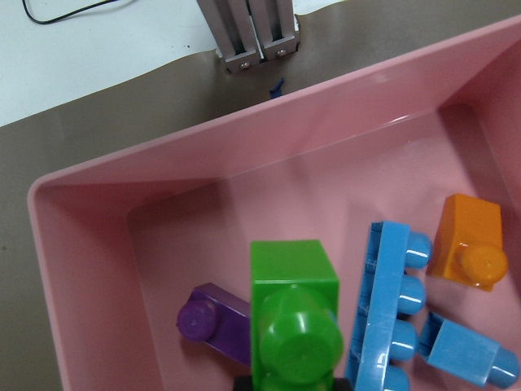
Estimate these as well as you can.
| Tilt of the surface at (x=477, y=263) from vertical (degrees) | 82° |
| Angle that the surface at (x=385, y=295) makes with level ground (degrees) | 0° |
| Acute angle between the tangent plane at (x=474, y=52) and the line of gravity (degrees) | 3° |
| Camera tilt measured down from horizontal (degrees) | 78° |
